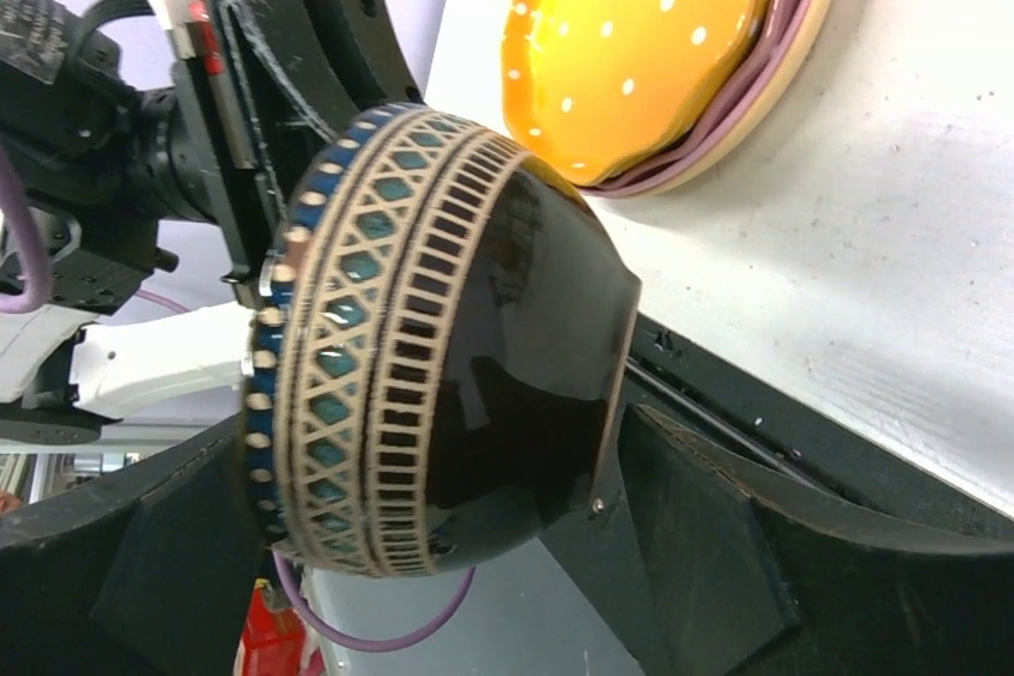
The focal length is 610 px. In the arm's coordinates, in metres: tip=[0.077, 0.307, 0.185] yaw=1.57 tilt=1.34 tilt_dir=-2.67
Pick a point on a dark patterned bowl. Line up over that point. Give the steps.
Dark patterned bowl: at (449, 289)
Spot straight below the gripper: (880, 422)
Offset right in the image: about 0.048 m (measured parallel to the ground, though from here the point appears left of the landing spot)
Offset up in the image: about 0.017 m
Image right, in the arm's axes = (cos(yaw), sin(yaw)) = (cos(1.57), sin(1.57)) = (0.001, 1.000)
Image up, in the arm's axes = (-sin(yaw), cos(yaw)) = (-1.000, 0.001)
Move = offset right * image right + offset up * image up = 0.048 * (0.001, 1.000) + 0.017 * (-1.000, 0.001) = (-0.017, 0.048) m
Goal = tip + move = (0.077, 0.307) + (-0.017, 0.048) = (0.060, 0.355) m
Length of the move = sqrt((-0.017)^2 + 0.048^2) = 0.051 m
Lined up to begin with (within 0.02 m)? 0.051 >= 0.02, so no
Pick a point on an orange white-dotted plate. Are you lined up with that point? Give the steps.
Orange white-dotted plate: at (620, 66)
Spot straight below the gripper: (880, 422)
Offset right in the image: about -0.081 m
Offset up in the image: about 0.184 m
Image right, in the arm's axes = (cos(yaw), sin(yaw)) = (cos(1.57), sin(1.57)) = (0.001, 1.000)
Image up, in the arm's axes = (-sin(yaw), cos(yaw)) = (-1.000, 0.001)
Move = offset right * image right + offset up * image up = -0.081 * (0.001, 1.000) + 0.184 * (-1.000, 0.001) = (-0.184, -0.081) m
Goal = tip + move = (0.077, 0.307) + (-0.184, -0.081) = (-0.107, 0.226) m
Length of the move = sqrt((-0.184)^2 + (-0.081)^2) = 0.201 m
Lined up (within 0.02 m)? 0.201 >= 0.02, so no
